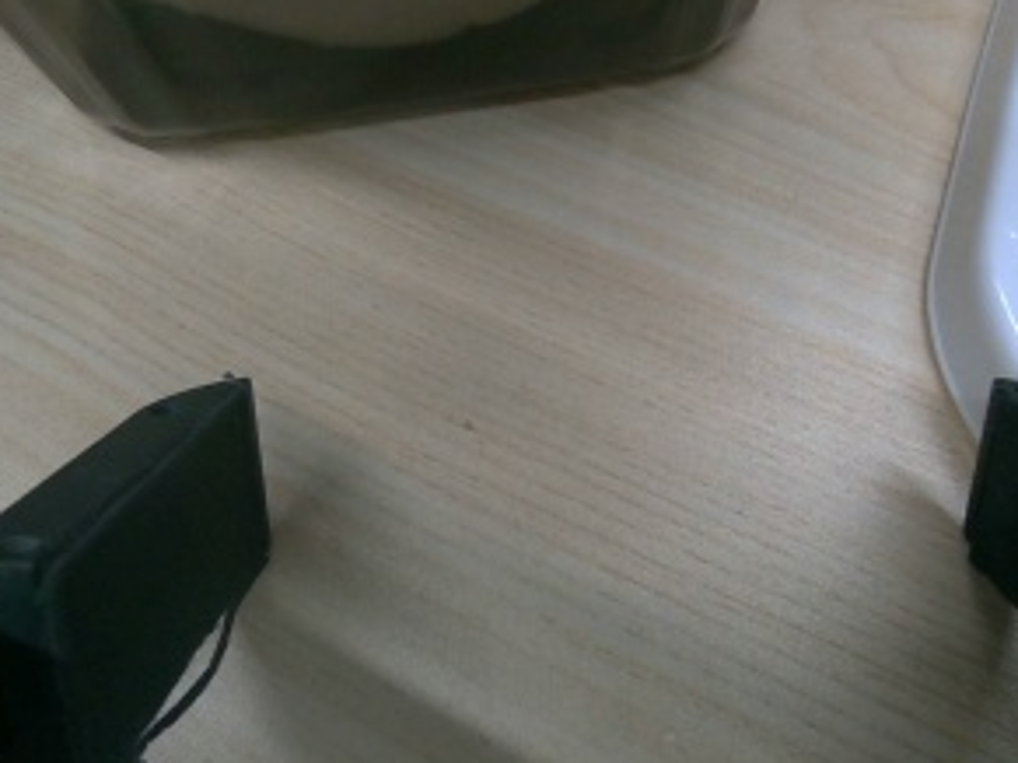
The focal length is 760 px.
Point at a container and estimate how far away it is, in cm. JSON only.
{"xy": [201, 33], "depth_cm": 10.6}
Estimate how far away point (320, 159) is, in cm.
12.8
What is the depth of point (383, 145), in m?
0.13
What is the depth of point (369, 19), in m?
0.11
